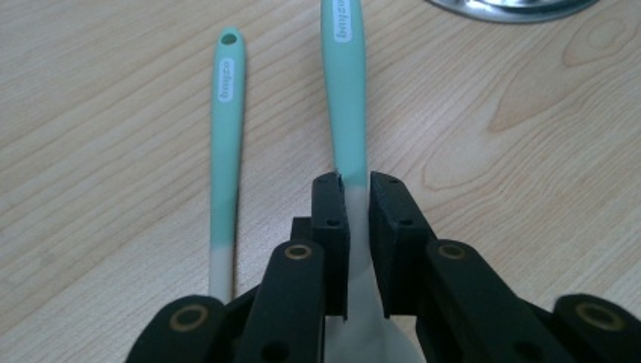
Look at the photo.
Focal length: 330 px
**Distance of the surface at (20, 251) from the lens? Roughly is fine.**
135 millimeters from the camera.

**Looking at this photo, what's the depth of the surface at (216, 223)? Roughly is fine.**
About 133 millimeters from the camera.

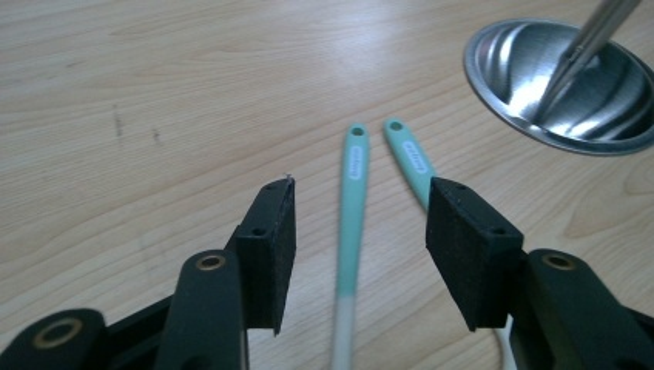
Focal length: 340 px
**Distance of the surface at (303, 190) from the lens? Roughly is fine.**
194 millimeters from the camera.

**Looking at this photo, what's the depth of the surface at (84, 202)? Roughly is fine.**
About 185 millimeters from the camera.

